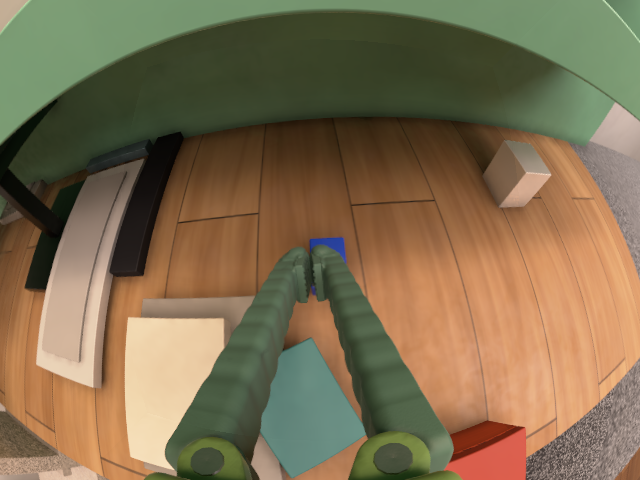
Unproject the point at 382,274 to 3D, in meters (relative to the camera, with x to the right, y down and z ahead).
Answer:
(0.076, 0.042, 0.303)

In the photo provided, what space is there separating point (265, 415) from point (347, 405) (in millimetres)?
80

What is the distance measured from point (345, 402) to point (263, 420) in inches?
3.18

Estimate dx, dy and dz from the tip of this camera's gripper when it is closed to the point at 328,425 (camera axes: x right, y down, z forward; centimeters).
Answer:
(1.6, 15.0, -3.4)

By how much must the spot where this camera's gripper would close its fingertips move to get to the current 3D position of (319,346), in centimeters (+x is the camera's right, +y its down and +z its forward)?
(0.8, 9.0, 3.2)

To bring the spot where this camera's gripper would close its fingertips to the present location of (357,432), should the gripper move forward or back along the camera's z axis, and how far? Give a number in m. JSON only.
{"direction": "back", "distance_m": 0.032}

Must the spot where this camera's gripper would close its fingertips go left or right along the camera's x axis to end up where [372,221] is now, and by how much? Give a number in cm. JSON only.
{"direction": "right", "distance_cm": 7.9}

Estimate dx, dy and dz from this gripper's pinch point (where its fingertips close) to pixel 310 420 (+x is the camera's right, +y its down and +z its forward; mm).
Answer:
(-1, 142, -35)

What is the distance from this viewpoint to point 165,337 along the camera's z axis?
8.71 inches

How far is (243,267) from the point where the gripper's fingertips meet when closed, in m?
0.118

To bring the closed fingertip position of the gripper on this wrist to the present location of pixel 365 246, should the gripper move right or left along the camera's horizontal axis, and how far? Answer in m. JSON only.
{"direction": "right", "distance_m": 0.066}

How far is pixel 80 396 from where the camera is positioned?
0.207 m

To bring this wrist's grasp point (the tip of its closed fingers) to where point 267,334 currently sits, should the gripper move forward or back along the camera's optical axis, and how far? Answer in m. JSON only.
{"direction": "back", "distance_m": 0.119}

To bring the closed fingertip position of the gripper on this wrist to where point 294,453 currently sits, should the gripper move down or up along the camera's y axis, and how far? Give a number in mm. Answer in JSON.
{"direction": "down", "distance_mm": 170}

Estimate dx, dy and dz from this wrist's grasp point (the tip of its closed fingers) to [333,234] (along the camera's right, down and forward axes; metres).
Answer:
(0.026, -0.034, 0.098)

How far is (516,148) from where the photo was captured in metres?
0.295

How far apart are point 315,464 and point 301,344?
12.5 centimetres

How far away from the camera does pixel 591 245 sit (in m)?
0.309

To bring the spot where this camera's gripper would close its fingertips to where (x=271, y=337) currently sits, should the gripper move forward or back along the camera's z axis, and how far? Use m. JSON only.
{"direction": "back", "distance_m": 0.116}

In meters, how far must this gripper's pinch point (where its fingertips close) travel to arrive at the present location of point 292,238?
0.104
